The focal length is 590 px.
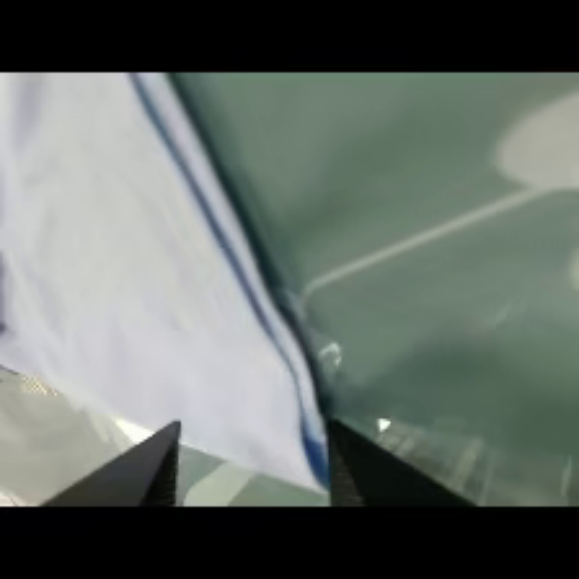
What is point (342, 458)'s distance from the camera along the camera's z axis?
0.174m

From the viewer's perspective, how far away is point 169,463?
174 mm

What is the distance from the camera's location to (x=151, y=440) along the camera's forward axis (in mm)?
176

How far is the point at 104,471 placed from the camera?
15.1cm

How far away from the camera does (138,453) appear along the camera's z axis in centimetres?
16.4

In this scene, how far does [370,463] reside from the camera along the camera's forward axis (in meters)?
0.158
